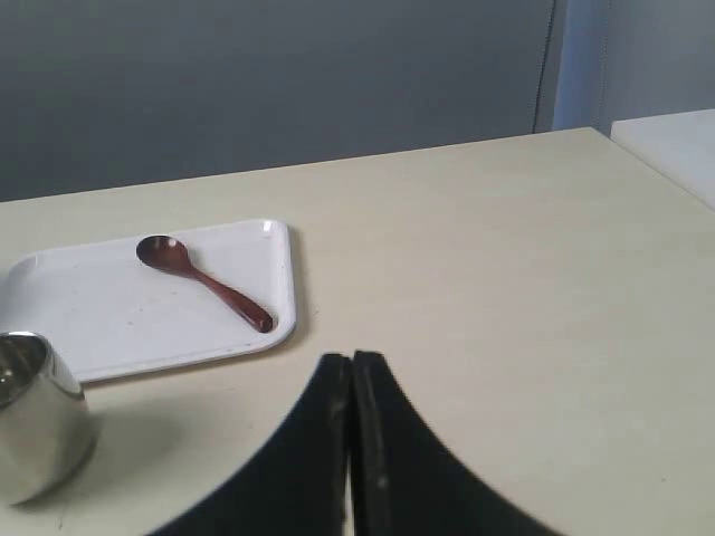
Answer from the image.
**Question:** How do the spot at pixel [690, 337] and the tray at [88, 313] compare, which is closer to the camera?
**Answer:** The spot at pixel [690, 337].

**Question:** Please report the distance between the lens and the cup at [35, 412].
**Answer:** Approx. 0.285 metres.

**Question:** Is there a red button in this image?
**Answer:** No.

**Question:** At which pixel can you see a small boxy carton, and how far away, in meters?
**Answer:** Not in frame.

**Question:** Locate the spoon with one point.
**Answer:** [205, 284]

